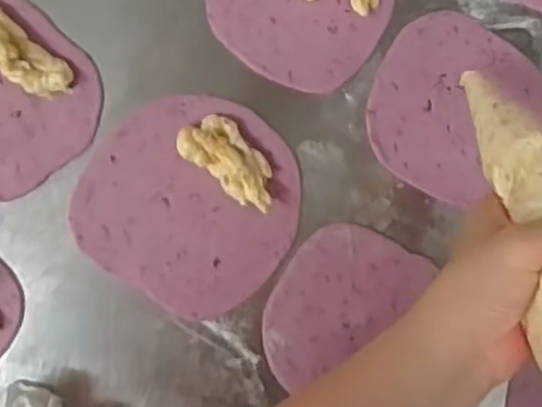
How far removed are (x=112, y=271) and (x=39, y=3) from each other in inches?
7.64

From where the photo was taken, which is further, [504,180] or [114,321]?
[114,321]

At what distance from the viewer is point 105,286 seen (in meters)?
0.496

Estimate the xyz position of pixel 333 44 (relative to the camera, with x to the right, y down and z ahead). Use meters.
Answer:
(0.047, -0.119, 0.501)

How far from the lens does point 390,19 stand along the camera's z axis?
0.505 meters

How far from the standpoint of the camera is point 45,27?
48.2 centimetres

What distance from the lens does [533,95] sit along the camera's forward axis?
1.690ft

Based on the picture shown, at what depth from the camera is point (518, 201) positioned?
1.207 ft

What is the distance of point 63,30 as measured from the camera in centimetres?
48.3

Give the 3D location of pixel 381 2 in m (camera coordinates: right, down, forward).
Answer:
(0.084, -0.153, 0.503)

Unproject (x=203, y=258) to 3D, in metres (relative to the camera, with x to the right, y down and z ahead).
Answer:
(-0.047, 0.038, 0.502)

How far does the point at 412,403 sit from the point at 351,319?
6.78 inches

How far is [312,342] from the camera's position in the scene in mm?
514

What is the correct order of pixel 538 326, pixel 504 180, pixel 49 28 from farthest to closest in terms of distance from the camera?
pixel 49 28 > pixel 504 180 > pixel 538 326

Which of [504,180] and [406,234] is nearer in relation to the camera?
[504,180]

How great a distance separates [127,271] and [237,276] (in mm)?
76

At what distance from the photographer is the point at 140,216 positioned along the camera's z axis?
1.629 ft

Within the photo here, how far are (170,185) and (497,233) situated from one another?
0.242m

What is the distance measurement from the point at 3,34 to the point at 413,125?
29.6 centimetres

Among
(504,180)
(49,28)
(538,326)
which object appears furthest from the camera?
(49,28)

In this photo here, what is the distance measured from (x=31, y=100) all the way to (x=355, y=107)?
0.755 feet

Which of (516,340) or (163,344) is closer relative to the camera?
(516,340)

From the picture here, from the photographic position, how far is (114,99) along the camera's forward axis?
492 millimetres
